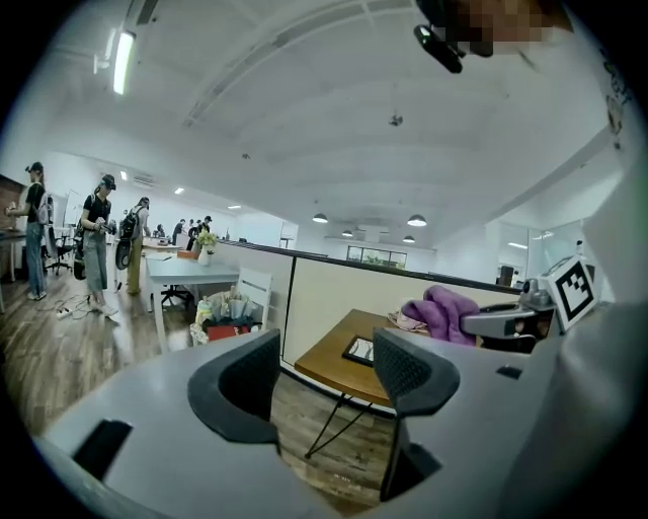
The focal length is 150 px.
The distance between the lens and the spot at column 259, row 160 is 3.59m.
The spot at column 365, row 201 appears at a camera distance of 4.97m.
Seen from the camera, the spot at column 324, row 232 lies at a depth of 6.80m.
Between the spot at column 373, row 150 and the spot at column 259, row 160, the distance is 2.97m.
distance from the spot at column 300, row 222 to the spot at column 324, row 232 is roughly 1.35m
The depth of the spot at column 373, row 150 is 2.85m.
